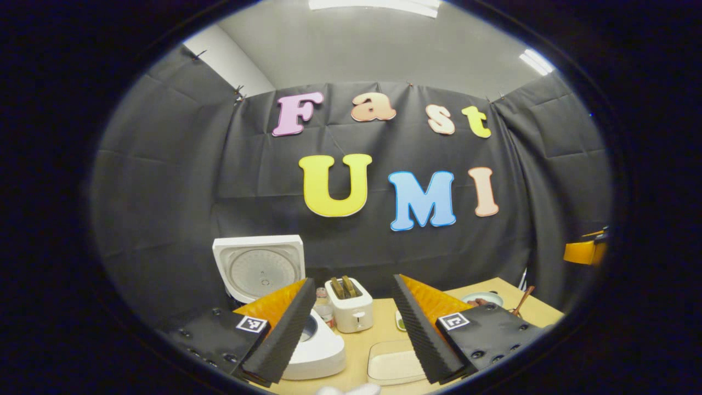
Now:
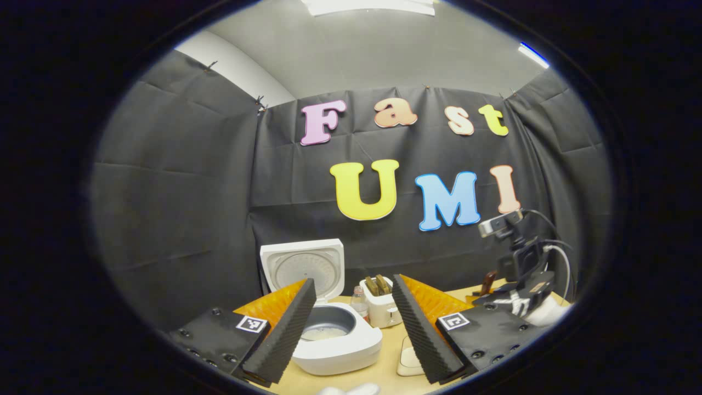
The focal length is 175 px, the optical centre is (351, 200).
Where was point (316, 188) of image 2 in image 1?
[283, 181]
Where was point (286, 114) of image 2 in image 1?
[262, 104]
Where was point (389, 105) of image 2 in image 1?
[368, 99]
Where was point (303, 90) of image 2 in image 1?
[284, 81]
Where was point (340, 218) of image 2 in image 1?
[307, 214]
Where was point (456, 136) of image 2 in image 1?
[435, 135]
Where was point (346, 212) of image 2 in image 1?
[313, 207]
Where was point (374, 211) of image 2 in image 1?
[342, 207]
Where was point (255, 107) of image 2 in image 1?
[233, 97]
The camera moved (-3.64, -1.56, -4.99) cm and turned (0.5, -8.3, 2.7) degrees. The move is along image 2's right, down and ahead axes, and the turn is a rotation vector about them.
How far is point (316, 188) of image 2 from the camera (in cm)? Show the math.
Match in image 1: (283, 181)
Lens distortion: small
With the camera's turn undone = (283, 181) rotated by (-0.5, 8.3, -2.7) degrees = (310, 186)
Shift in x = 310 - 316 = -6 px, too small to triangulate
Depth ≈ 94.0 cm
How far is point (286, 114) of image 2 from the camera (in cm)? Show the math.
Match in image 1: (262, 104)
Lens distortion: too large to triangulate
Depth ≈ 101.1 cm
